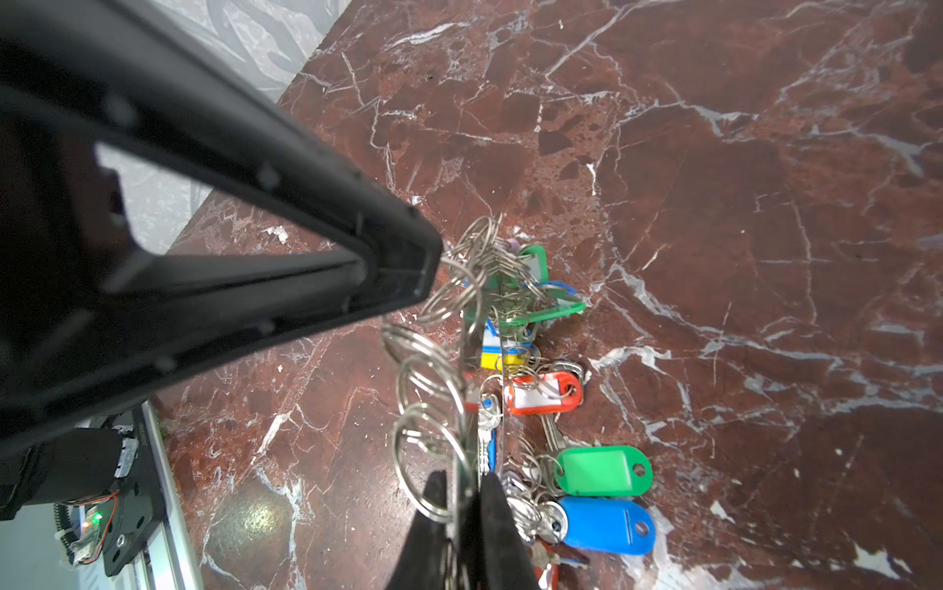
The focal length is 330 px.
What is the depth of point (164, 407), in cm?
37.1
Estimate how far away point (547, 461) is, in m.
0.190
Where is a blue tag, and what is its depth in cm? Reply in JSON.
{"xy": [610, 525], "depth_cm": 16.3}
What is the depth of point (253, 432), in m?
0.300
